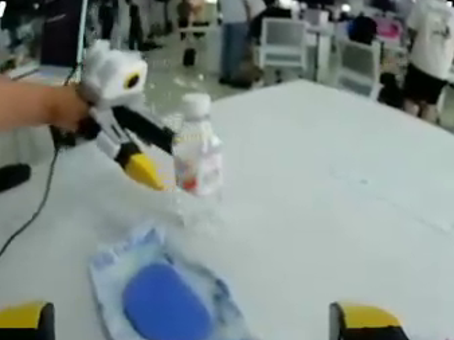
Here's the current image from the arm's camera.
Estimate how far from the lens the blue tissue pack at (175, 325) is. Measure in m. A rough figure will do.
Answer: The blue tissue pack at (175, 325) sits about 0.25 metres away.
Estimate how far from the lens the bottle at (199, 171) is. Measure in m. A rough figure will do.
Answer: The bottle at (199, 171) sits about 0.33 metres away.
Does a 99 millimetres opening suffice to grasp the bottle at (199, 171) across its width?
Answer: Yes
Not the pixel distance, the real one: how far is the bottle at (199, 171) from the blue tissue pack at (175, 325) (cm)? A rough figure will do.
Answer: Estimated: 17 centimetres.
